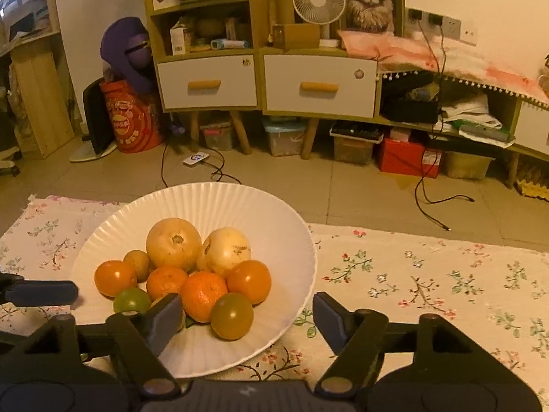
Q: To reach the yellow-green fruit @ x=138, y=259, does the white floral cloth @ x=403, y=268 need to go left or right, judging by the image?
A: left
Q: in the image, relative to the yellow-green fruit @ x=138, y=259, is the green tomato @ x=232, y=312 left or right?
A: right
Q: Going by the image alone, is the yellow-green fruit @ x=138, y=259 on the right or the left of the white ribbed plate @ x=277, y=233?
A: left
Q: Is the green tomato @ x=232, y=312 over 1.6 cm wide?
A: yes
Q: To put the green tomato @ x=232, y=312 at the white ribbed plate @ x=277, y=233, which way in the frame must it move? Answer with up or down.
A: up
